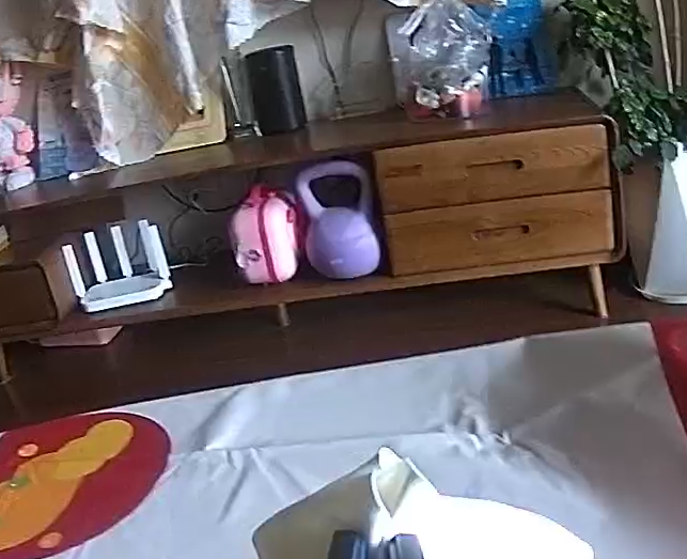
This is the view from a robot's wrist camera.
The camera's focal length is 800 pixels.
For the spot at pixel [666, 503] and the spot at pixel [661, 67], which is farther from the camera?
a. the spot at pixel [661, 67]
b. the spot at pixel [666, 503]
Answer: a
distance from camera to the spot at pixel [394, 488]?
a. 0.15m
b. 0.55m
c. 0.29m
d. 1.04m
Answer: a
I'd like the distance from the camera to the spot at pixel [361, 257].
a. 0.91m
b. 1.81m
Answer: b
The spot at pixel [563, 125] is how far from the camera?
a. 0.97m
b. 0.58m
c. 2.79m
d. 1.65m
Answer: d
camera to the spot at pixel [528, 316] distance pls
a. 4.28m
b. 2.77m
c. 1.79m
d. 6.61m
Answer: c
